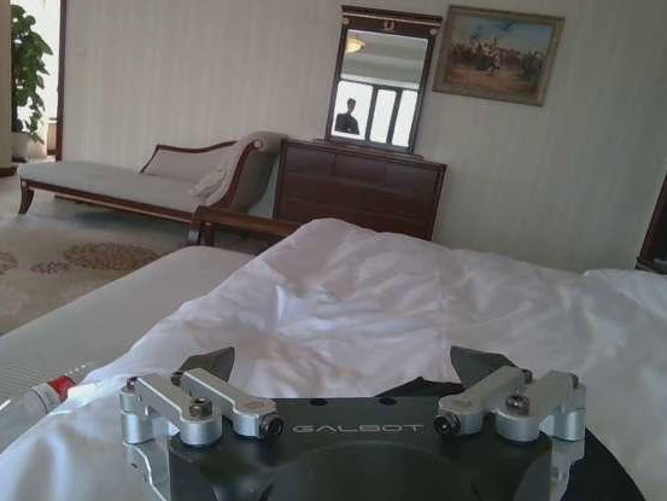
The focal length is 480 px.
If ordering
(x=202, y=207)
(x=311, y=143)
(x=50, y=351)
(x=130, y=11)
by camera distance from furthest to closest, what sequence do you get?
(x=130, y=11), (x=311, y=143), (x=202, y=207), (x=50, y=351)

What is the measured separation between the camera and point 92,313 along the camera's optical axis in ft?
3.824

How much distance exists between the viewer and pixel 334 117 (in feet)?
11.837

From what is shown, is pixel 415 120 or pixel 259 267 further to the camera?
pixel 415 120

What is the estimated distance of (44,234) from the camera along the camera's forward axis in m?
3.062

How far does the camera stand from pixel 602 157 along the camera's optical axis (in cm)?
343.7

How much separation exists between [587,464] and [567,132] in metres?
3.382

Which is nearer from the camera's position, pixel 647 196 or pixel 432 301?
pixel 432 301

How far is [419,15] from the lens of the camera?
3361mm

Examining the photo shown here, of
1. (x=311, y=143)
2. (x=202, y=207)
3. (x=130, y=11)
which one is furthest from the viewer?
(x=130, y=11)

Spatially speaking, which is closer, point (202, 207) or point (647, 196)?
point (202, 207)

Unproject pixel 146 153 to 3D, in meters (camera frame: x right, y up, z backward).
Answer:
(-1.568, 0.806, -3.908)

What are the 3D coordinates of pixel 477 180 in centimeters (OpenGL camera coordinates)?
(107.3, 52.4, -359.5)

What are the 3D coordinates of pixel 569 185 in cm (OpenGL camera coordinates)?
(172.4, 47.5, -351.0)

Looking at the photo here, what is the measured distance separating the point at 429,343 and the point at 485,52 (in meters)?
3.101

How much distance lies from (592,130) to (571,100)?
0.265 metres

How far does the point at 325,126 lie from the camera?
366.6 cm

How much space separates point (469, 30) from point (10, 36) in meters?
4.024

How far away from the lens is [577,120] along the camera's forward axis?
3409 mm

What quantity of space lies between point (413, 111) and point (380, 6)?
30.92 inches

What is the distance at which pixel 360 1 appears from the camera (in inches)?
135.31

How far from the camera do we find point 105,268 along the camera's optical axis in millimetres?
2682

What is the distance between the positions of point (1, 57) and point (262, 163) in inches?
112.70
